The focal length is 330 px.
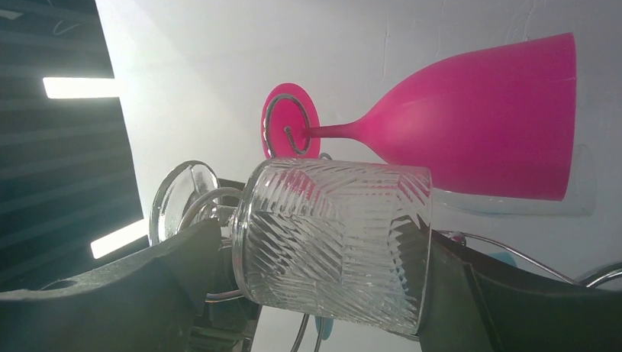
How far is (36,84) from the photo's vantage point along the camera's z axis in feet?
5.021

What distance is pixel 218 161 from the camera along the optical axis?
0.713m

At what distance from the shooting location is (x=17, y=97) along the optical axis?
1466 mm

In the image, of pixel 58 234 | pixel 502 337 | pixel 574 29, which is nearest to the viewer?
pixel 502 337

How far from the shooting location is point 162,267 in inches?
3.69

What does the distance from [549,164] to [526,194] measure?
0.083 ft

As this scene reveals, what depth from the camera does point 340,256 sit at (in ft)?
0.356

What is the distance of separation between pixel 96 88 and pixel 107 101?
205mm

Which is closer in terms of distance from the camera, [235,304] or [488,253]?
[235,304]

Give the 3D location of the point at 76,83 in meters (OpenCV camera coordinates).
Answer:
(-1.120, -0.441, 1.575)

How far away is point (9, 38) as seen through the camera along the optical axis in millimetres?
1424

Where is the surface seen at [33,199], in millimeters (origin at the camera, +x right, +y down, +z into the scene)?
(-1330, 113, 1567)

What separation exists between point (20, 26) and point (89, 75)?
12.02 inches

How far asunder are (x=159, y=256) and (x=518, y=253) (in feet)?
1.954

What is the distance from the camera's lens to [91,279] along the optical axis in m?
0.080

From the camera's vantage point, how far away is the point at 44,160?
1.596 metres

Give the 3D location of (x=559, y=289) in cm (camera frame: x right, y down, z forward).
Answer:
(4.9, 2.3, 6.4)

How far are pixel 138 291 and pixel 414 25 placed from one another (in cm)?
53.9

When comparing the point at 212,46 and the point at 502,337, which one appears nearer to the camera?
the point at 502,337

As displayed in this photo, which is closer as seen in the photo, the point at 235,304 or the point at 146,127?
the point at 235,304

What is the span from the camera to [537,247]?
52.8 centimetres

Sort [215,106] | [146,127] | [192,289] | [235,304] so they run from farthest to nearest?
[146,127] → [215,106] → [235,304] → [192,289]

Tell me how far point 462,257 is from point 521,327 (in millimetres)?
32
